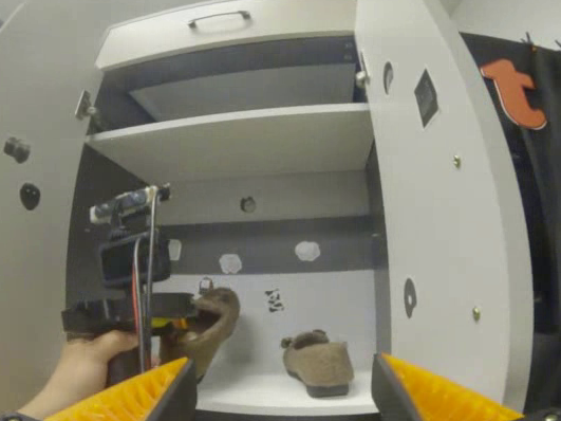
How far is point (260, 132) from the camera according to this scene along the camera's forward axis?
1.723 ft

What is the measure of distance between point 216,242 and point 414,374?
0.603 meters

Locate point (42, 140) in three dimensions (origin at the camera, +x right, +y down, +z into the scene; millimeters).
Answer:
(-340, -118, 389)

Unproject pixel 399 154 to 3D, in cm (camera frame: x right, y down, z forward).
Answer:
(11.5, -6.2, 30.8)

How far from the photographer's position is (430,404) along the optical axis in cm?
9.3

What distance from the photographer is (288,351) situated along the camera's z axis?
1.618 feet

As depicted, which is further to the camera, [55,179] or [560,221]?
[560,221]

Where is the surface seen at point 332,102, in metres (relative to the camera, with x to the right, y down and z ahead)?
(0.111, -0.265, 0.686)

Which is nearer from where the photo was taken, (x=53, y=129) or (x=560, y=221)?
(x=53, y=129)

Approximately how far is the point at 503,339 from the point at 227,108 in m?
0.704

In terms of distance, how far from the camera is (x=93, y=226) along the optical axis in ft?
1.719

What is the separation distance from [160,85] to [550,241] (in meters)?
0.990

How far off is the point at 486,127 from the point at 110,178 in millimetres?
617

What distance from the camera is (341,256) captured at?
0.648 m

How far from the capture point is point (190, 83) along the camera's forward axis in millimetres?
598

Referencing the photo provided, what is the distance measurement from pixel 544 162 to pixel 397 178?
69.8 cm

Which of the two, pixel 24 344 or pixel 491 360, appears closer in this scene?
pixel 491 360

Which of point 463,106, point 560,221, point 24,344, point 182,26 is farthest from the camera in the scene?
point 560,221

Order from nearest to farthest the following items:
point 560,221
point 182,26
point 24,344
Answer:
point 24,344
point 182,26
point 560,221

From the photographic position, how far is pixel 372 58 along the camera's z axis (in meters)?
0.374

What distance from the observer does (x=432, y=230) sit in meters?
0.229

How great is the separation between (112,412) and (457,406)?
0.120 meters

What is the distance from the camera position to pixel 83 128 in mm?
487
